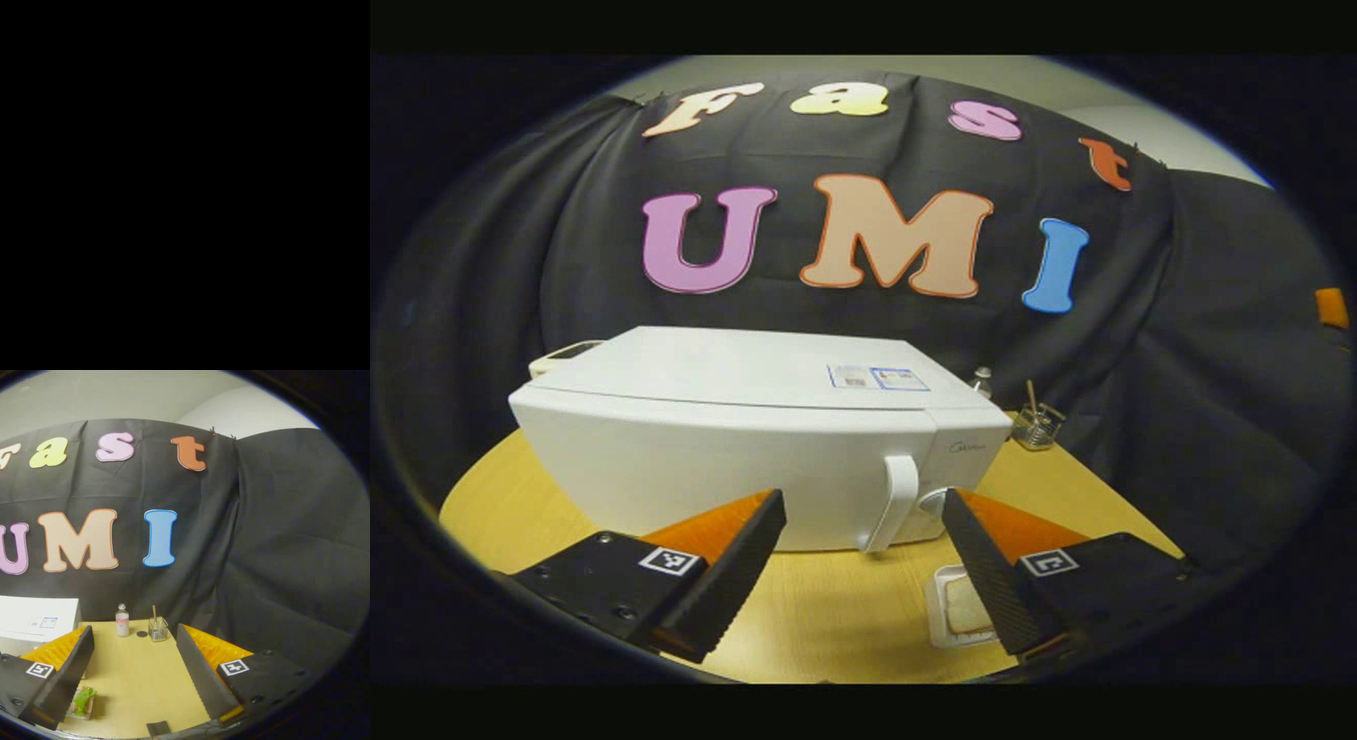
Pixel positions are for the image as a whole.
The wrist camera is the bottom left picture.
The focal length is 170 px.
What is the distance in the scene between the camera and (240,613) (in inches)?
32.53

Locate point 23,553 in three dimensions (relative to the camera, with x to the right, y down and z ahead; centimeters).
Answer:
(-75.7, -1.8, 50.1)

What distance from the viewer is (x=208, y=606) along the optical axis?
0.988 m

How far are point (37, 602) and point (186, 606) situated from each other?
777mm

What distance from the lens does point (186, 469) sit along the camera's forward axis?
0.777 metres

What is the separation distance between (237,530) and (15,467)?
50.94 inches

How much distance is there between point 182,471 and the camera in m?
0.768

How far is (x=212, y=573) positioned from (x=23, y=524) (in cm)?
105.6

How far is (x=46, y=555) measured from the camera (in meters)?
0.562

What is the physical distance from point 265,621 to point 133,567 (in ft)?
2.396

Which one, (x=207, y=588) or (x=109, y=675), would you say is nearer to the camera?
(x=109, y=675)

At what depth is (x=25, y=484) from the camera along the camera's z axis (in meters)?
0.435

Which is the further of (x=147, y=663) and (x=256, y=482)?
(x=256, y=482)

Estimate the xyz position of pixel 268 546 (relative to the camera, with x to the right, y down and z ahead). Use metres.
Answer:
(0.419, -0.050, 0.727)

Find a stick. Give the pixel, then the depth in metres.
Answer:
[154,612], 0.742 metres

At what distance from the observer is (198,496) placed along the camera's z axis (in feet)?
2.728

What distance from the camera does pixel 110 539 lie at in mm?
681

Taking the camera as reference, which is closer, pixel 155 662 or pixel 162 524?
pixel 155 662
